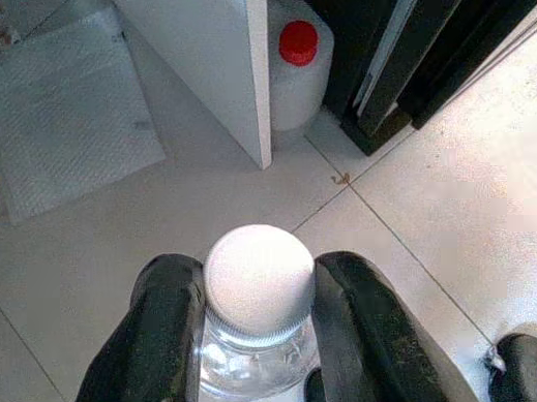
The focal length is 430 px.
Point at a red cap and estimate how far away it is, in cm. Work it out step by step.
Pixel: (299, 47)
Endpoints: (279, 43), (318, 43)
Size in the image = 318 − 279 = 39 px
True size ≈ 4.1 cm
Distance = focal length × true size / size in the image = 430 × 4.1 / 39 = 45.2 cm
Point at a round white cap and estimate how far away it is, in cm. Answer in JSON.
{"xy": [260, 274], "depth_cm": 9.5}
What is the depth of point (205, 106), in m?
0.700
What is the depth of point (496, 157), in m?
0.659
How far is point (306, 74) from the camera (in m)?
0.479
